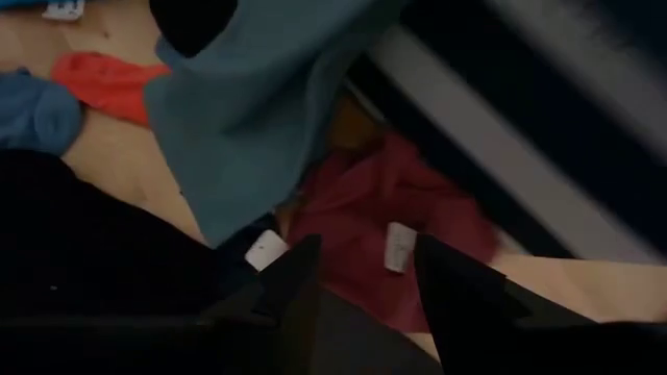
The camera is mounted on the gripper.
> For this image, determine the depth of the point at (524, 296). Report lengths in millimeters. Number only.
66
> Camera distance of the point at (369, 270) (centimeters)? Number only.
31.6
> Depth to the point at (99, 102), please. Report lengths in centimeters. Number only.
34.1
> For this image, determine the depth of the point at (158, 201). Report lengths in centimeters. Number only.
33.6
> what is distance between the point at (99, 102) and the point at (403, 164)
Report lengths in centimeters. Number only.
31.0
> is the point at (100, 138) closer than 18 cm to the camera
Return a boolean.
False
